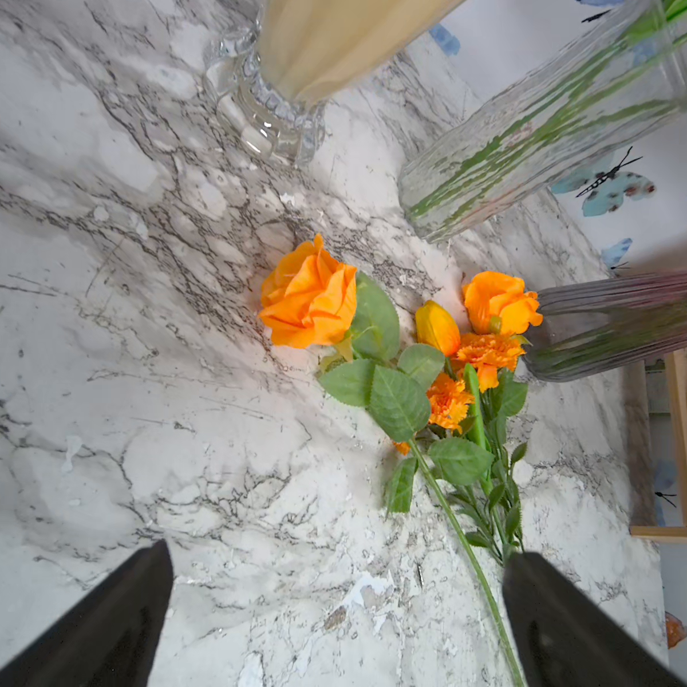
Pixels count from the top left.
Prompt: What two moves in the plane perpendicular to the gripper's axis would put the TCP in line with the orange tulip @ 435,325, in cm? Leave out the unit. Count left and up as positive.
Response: (-7.9, -3.4)

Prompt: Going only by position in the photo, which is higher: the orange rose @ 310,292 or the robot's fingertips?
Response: the orange rose @ 310,292

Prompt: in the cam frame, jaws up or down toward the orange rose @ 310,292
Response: up

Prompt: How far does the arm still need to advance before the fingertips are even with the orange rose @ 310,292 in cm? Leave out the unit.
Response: 14.4

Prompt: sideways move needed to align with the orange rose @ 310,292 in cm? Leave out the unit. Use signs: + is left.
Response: +1.5

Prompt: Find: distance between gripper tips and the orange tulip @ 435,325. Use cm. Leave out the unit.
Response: 23.5

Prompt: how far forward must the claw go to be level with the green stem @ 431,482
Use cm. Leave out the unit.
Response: 15.5

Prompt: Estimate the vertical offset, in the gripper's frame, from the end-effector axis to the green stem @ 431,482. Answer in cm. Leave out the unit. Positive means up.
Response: -12.7

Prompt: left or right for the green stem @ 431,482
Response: right

